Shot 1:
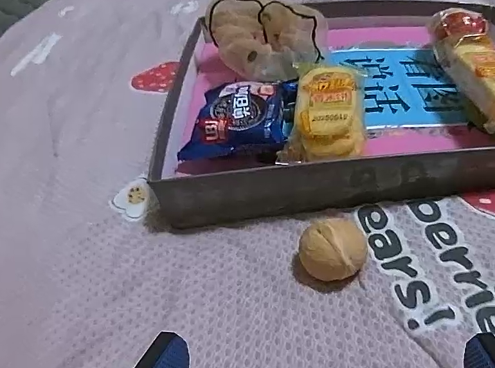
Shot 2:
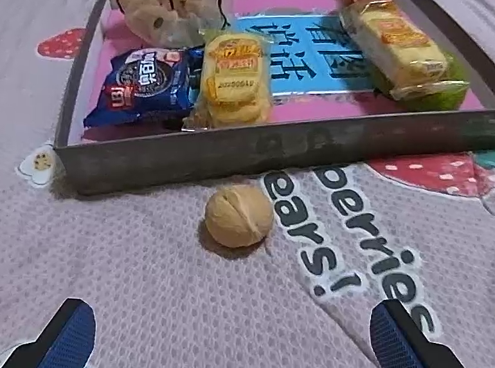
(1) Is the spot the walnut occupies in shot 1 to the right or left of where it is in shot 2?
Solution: Right.
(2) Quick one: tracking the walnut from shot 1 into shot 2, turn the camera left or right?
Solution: Left.
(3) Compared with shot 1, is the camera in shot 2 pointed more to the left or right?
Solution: Right.
